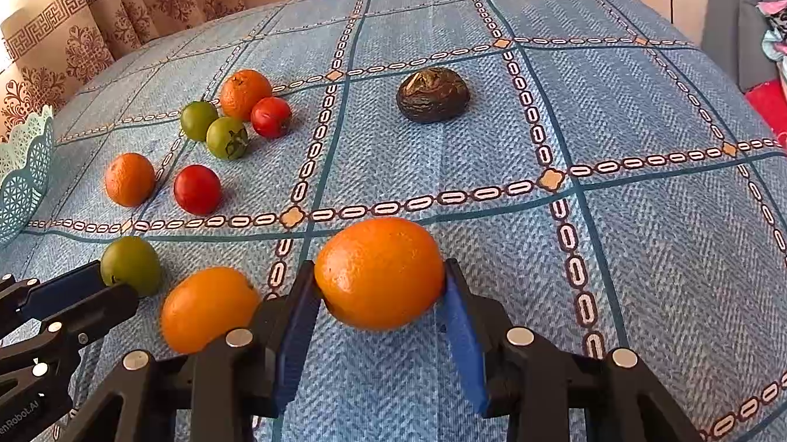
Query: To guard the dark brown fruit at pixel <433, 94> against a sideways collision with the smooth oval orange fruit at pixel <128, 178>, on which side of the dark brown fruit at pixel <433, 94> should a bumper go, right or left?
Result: left
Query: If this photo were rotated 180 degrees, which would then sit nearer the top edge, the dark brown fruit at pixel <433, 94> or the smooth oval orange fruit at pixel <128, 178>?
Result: the smooth oval orange fruit
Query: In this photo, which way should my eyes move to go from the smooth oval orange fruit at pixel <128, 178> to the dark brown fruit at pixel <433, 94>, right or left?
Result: right
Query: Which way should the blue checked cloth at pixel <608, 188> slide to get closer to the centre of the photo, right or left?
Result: left
